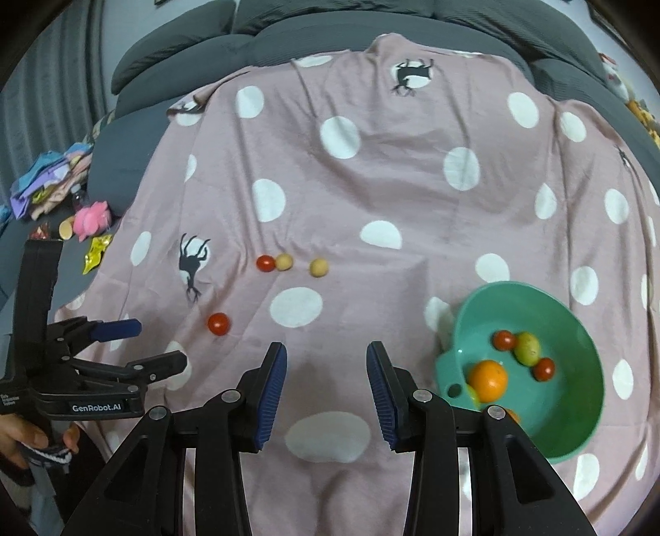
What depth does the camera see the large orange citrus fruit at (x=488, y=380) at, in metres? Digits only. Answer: 0.199
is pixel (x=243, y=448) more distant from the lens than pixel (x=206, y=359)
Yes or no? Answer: no
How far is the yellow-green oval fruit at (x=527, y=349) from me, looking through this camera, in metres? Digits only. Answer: 0.229
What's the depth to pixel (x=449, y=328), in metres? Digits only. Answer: 0.275
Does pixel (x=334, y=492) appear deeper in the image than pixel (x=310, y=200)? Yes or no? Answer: no
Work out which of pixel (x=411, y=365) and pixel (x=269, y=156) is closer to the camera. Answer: pixel (x=411, y=365)
